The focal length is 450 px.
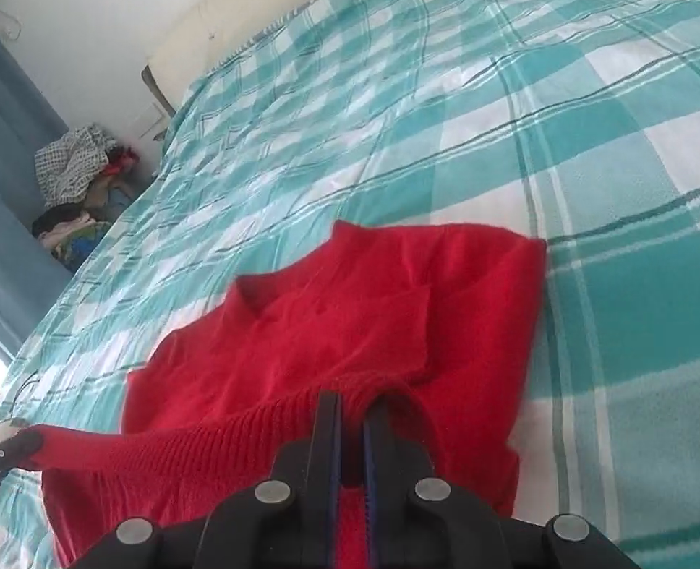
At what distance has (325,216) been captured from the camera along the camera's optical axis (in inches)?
16.74

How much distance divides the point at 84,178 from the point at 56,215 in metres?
0.24

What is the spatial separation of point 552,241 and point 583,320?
59 mm

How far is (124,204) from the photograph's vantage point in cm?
213.1

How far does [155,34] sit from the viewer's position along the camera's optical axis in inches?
64.69

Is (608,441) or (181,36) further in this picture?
(181,36)

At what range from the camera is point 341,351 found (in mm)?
258

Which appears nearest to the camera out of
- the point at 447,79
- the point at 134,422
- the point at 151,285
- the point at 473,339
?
the point at 473,339

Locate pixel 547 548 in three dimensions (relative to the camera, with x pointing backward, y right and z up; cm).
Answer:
(-6.2, 3.4, -4.6)

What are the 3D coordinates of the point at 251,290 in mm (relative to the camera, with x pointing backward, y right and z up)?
(-402, -90, -5)

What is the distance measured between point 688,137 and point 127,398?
0.50 m

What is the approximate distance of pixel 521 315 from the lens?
20.0 cm

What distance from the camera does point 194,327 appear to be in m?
0.42

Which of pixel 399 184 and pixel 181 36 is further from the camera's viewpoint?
pixel 181 36

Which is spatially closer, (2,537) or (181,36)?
(2,537)

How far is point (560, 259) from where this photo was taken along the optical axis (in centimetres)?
22.4

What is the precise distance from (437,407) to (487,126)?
0.919 ft

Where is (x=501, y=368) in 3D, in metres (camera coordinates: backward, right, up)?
(-0.188, 0.067, -0.037)

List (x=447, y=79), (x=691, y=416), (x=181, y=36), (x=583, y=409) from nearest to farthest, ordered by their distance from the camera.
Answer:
(x=691, y=416) → (x=583, y=409) → (x=447, y=79) → (x=181, y=36)

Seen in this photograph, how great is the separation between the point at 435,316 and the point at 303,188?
340 millimetres

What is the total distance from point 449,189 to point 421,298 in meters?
0.13

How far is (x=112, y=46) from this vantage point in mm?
1717

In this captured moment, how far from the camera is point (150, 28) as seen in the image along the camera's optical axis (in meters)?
1.63
